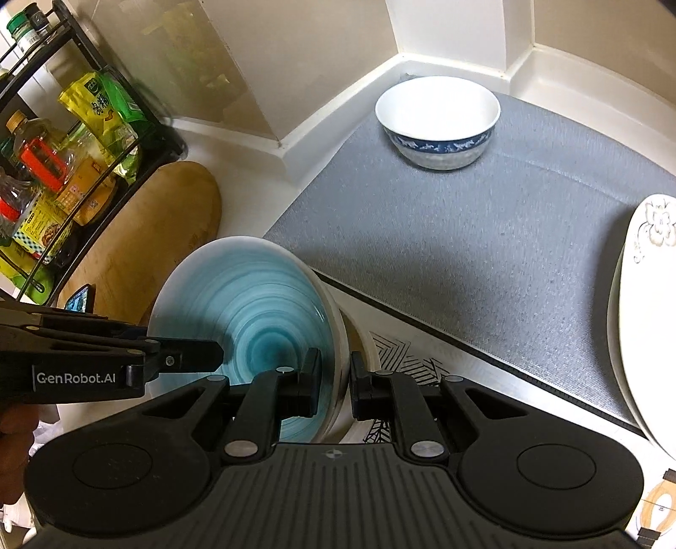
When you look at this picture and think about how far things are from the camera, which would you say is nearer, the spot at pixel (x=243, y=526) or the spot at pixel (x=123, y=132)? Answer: The spot at pixel (x=243, y=526).
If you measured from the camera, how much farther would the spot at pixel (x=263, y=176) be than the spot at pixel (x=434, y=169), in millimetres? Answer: Approximately 98 millimetres.
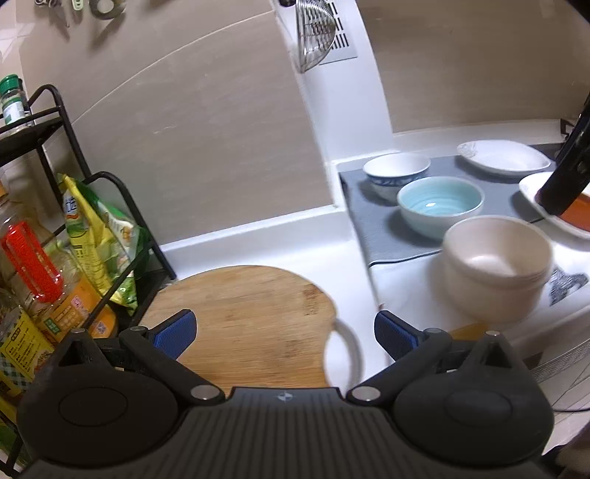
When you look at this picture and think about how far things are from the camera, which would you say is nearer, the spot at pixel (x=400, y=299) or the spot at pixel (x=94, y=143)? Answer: The spot at pixel (x=400, y=299).
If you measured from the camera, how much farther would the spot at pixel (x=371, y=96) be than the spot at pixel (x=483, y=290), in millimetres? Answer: Approximately 301 millimetres.
